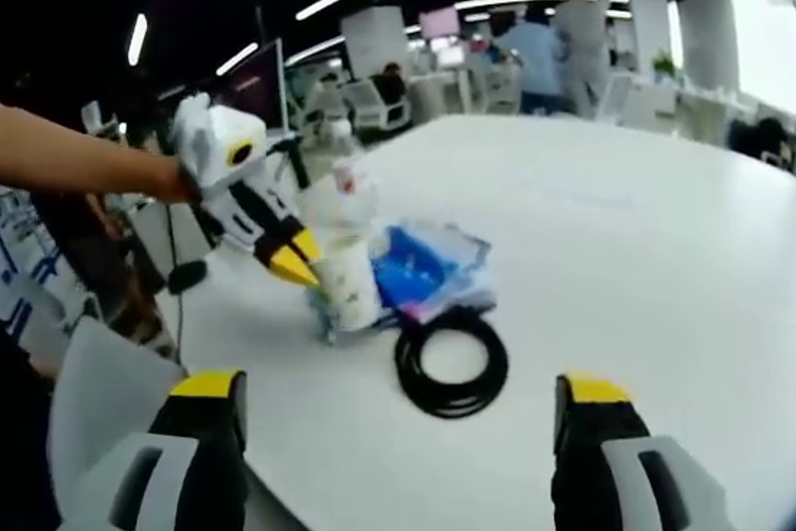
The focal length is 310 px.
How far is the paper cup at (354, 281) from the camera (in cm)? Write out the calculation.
Physical span ≈ 4.8 cm
Edge pixels: (323, 289), (373, 277)
Apparent span = √((373 - 323)² + (289 - 277)²) = 51 px
Distance = focal length × physical span / apparent span = 310 × 4.8 / 51 = 29.2 cm
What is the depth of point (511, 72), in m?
3.464
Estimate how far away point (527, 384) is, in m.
0.225
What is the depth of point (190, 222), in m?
1.490
